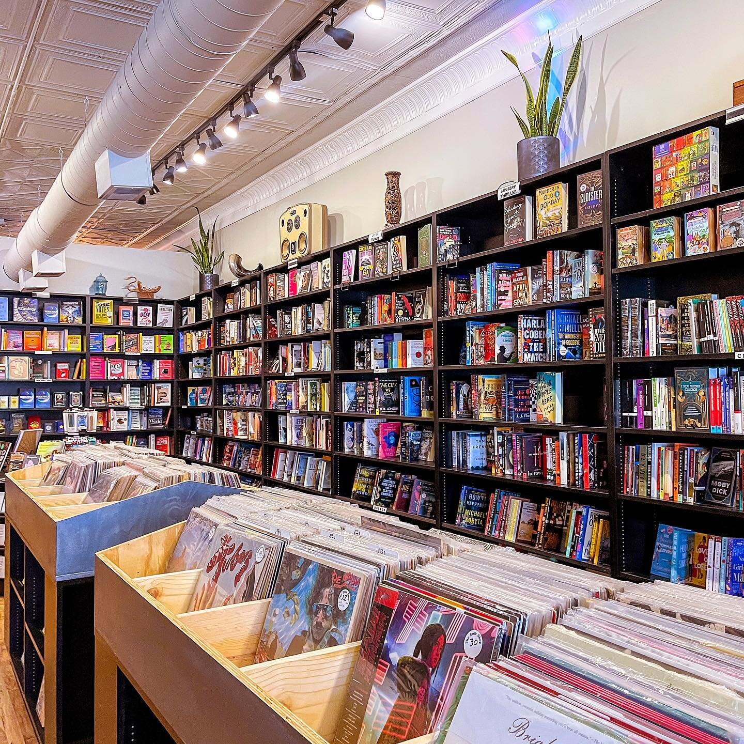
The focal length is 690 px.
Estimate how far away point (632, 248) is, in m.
2.71
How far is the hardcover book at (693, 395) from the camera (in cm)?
251.0
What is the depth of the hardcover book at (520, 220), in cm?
324.6
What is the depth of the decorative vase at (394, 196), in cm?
420.3
